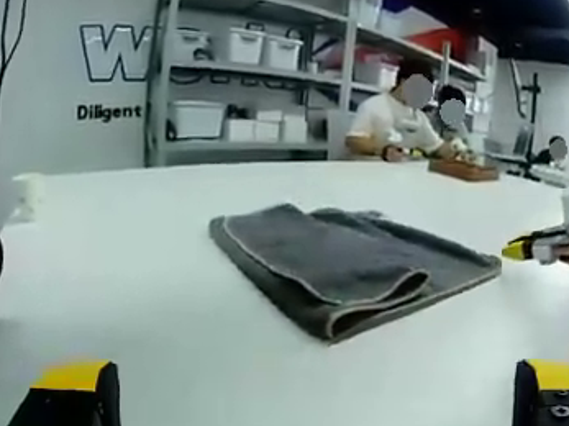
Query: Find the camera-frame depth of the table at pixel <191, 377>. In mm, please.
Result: It's 257 millimeters away.
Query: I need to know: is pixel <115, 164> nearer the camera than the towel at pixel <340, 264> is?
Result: no
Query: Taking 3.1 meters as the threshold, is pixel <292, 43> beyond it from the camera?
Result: no
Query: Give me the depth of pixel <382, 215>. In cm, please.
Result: It's roughly 73.6 centimeters from the lens.
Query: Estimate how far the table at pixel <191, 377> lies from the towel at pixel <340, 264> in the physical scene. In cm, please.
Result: That's roughly 23.0 centimeters.
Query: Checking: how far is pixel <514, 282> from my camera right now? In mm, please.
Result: Somewhere near 445 millimeters.
